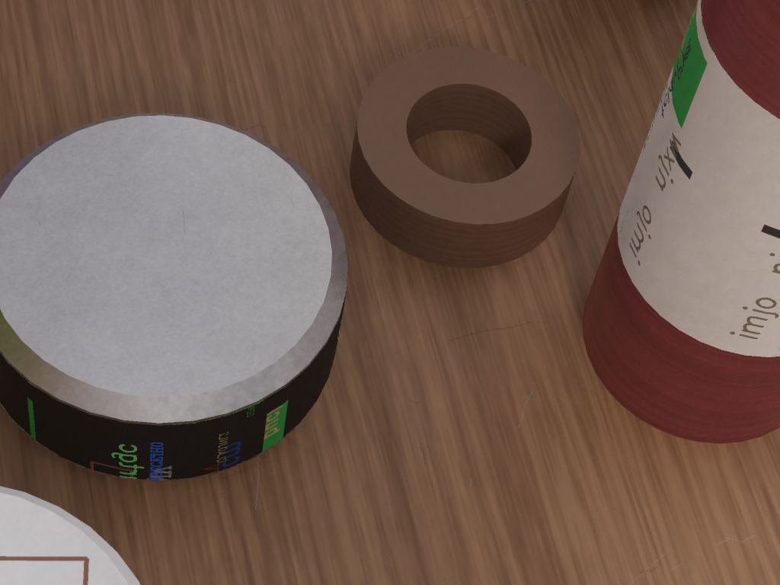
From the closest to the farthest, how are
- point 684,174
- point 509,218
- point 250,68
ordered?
point 684,174, point 509,218, point 250,68

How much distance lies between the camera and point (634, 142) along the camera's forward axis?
490 mm

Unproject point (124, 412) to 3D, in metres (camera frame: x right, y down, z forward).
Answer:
(-0.057, 0.026, 0.390)

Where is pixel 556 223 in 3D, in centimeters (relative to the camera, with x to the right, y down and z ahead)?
(4.3, -1.8, 47.0)

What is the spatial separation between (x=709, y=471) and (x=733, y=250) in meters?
0.076

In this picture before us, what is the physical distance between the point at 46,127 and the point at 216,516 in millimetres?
119

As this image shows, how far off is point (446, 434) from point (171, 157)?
0.092m

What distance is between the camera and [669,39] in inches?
20.17

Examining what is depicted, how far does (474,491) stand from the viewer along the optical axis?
1.396 feet

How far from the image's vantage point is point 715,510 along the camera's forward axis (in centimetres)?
43.0

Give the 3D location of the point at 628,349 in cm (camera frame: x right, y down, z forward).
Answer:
(5.6, 1.3, 42.8)

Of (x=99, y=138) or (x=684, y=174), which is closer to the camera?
(x=684, y=174)

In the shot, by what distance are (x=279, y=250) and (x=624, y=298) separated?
80 millimetres

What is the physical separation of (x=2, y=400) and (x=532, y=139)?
0.147 metres

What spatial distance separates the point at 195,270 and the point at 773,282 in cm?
12.6

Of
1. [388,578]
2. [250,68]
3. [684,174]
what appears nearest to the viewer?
[684,174]

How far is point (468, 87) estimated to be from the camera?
470mm

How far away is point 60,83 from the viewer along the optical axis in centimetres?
47.8

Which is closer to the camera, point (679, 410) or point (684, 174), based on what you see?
point (684, 174)

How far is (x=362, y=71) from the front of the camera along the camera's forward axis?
0.492m

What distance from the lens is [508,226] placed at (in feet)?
1.471

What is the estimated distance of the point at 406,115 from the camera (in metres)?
0.461
